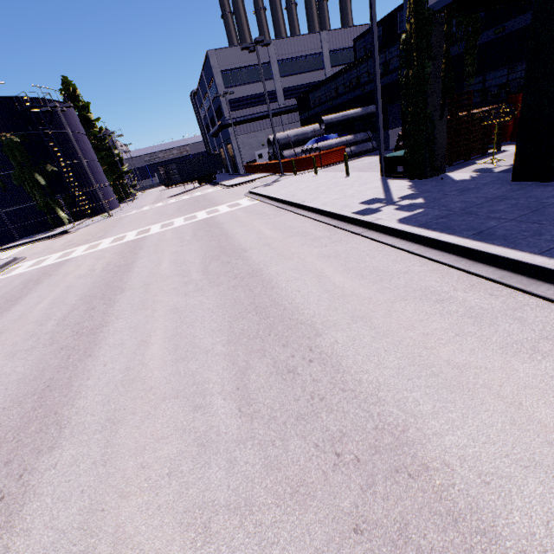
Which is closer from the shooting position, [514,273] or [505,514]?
[505,514]

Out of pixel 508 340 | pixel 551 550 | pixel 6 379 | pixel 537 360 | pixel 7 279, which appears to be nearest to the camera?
pixel 551 550

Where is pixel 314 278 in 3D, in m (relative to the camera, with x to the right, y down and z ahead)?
(0.81, 0.03, 5.99)

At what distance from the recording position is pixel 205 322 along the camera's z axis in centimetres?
537

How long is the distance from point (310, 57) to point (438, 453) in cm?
4915

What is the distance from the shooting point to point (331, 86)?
29.8 meters

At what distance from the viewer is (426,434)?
260 cm

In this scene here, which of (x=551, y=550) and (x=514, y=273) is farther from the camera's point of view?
(x=514, y=273)

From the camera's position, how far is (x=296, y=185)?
1712 cm

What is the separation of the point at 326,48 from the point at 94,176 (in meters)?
35.7

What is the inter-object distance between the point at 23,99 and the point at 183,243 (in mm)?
29634

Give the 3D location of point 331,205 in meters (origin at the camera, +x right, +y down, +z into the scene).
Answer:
(2.06, -2.68, 10.40)

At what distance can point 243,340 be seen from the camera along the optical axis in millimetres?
4562

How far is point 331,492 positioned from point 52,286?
468 inches

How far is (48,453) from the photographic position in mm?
3414

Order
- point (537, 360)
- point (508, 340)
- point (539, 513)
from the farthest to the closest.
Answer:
point (508, 340)
point (537, 360)
point (539, 513)

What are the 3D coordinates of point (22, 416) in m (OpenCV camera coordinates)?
(-3.78, 2.08, 4.12)

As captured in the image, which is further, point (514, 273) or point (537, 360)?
point (514, 273)

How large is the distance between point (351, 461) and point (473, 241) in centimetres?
465

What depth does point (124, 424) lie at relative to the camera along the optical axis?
11.6ft

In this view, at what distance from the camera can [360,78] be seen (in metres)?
25.5

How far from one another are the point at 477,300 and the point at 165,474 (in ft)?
15.2

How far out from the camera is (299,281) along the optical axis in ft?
19.7
